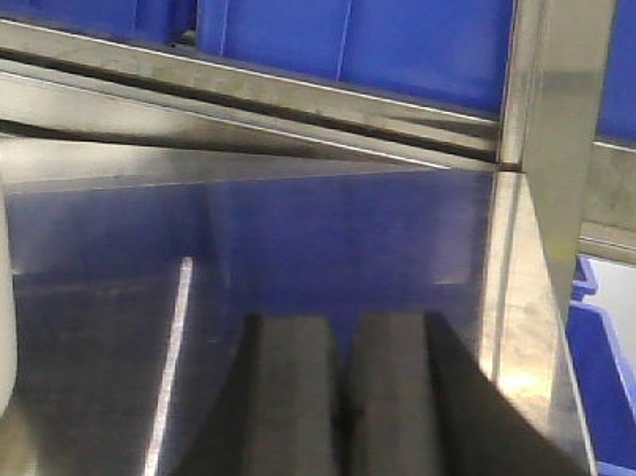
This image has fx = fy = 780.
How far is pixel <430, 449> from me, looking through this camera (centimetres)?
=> roughly 8.8 centimetres
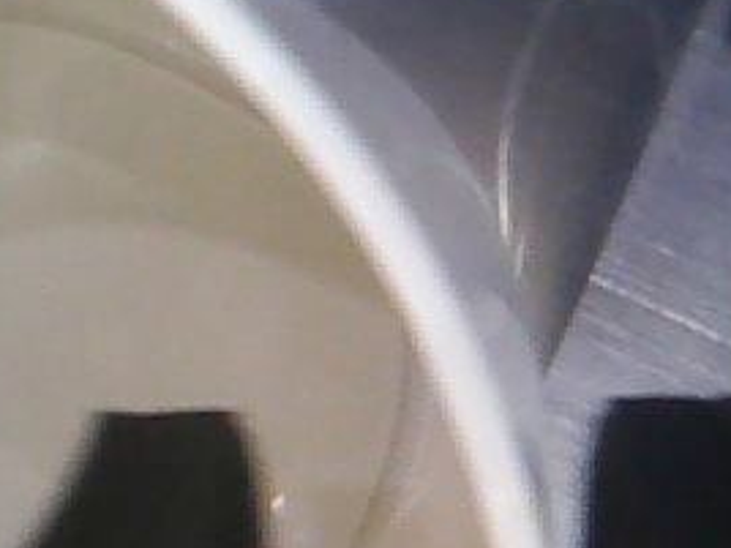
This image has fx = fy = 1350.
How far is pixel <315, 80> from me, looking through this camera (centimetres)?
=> roughly 17.7 centimetres
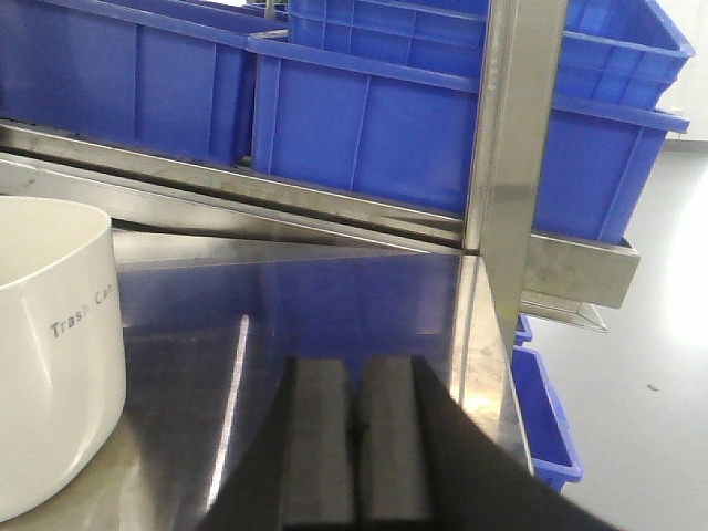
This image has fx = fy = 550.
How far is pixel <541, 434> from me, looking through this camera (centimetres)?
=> roughly 110.6 centimetres
